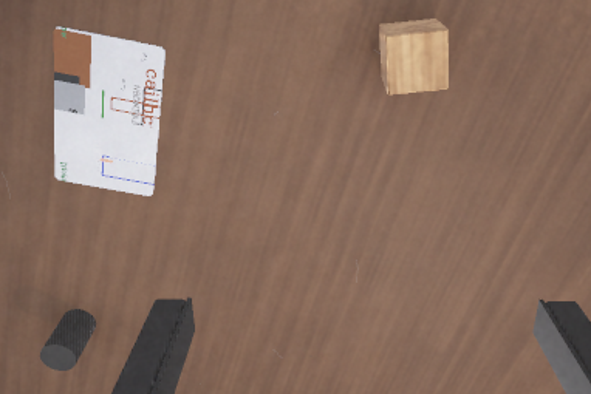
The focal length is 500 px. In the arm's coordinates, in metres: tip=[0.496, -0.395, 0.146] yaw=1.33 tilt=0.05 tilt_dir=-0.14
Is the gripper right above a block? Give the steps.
Block: pixel (413, 56)
Spot straight below the gripper: (340, 106)
Gap right in the picture ≈ 0.031 m
Gap up in the picture ≈ 0.033 m
Picture right, in the arm's axes = (cos(yaw), sin(yaw)) = (cos(1.33), sin(1.33)) = (0.238, 0.971)
Picture up, in the arm's axes = (-sin(yaw), cos(yaw)) = (-0.971, 0.238)
Move = gap right × picture right + gap up × picture up = 0.031 × (0.238, 0.971) + 0.033 × (-0.971, 0.238) = (-0.025, 0.038) m
New position = tip + move = (0.496, -0.395) + (-0.025, 0.038) = (0.471, -0.357) m
Distance to move = √((-0.025)² + 0.038²) = 0.045 m
Lined up (within 0.02 m)? 0.045 ≥ 0.02, so no
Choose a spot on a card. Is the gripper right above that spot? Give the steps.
Card: pixel (107, 110)
Spot straight below the gripper: (340, 106)
Gap right in the picture ≈ -0.120 m
Gap up in the picture ≈ -0.002 m
Picture right, in the arm's axes = (cos(yaw), sin(yaw)) = (cos(1.33), sin(1.33)) = (0.238, 0.971)
Picture up, in the arm's axes = (-sin(yaw), cos(yaw)) = (-0.971, 0.238)
Move = gap right × picture right + gap up × picture up = -0.120 × (0.238, 0.971) + (-0.002) × (-0.971, 0.238) = (-0.027, -0.117) m
New position = tip + move = (0.496, -0.395) + (-0.027, -0.117) = (0.469, -0.512) m
Distance to move = √((-0.027)² + (-0.117)²) = 0.120 m
Lined up (within 0.02 m)? 0.120 ≥ 0.02, so no
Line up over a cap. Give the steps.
Cap: pixel (68, 340)
Spot straight below the gripper: (340, 106)
Gap right in the picture ≈ -0.157 m
Gap up in the picture ≈ -0.136 m
Picture right, in the arm's axes = (cos(yaw), sin(yaw)) = (cos(1.33), sin(1.33)) = (0.238, 0.971)
Picture up, in the arm's axes = (-sin(yaw), cos(yaw)) = (-0.971, 0.238)
Move = gap right × picture right + gap up × picture up = -0.157 × (0.238, 0.971) + (-0.136) × (-0.971, 0.238) = (0.095, -0.185) m
New position = tip + move = (0.496, -0.395) + (0.095, -0.185) = (0.591, -0.580) m
Distance to move = √(0.095² + (-0.185)²) = 0.208 m
Already lined up (within 0.02 m)? 0.208 ≥ 0.02, so no
